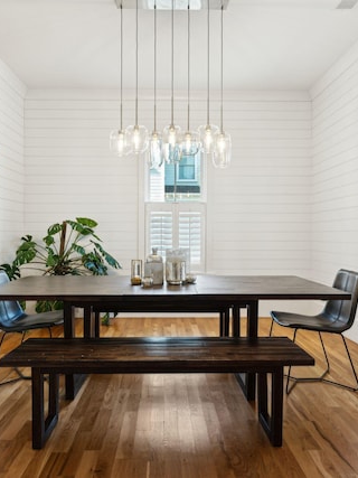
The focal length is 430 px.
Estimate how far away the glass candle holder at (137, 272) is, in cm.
310.5
